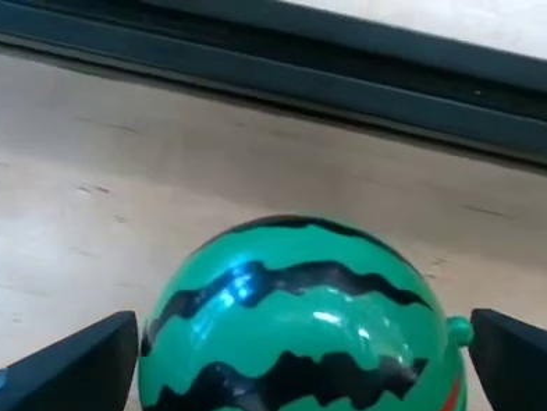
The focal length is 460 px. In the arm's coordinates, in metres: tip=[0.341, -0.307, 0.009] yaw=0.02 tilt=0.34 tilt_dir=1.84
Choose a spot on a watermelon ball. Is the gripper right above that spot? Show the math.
Watermelon ball: at (302, 367)
Where the gripper would land: (308, 330)
Gap right in the picture: about -0.001 m
Gap up in the picture: about 0.003 m
Picture right, in the arm's axes = (cos(yaw), sin(yaw)) = (cos(0.02), sin(0.02)) = (1.000, 0.020)
Picture up, in the arm's axes = (-sin(yaw), cos(yaw)) = (-0.020, 1.000)
Move = gap right * picture right + gap up * picture up = -0.001 * (1.000, 0.020) + 0.003 * (-0.020, 1.000) = (-0.001, 0.003) m
Target = tip + move = (0.341, -0.307) + (-0.001, 0.003) = (0.340, -0.304) m
Length of the move = sqrt((-0.001)^2 + 0.003^2) = 0.003 m
Lined up (within 0.02 m)? 0.003 < 0.02, so yes
